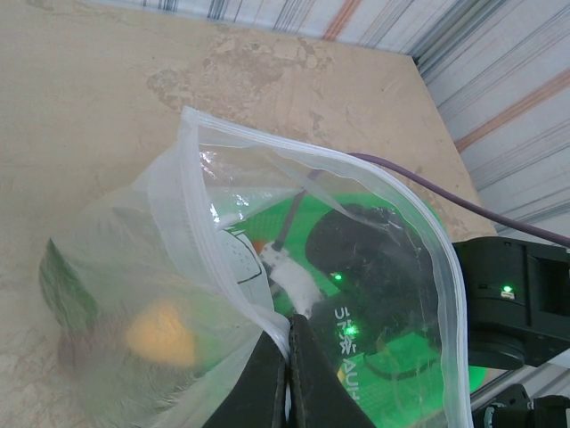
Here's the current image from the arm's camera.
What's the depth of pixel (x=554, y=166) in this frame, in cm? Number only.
69.3
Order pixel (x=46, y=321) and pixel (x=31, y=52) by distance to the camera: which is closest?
pixel (x=46, y=321)
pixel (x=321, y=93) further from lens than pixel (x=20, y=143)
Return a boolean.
True
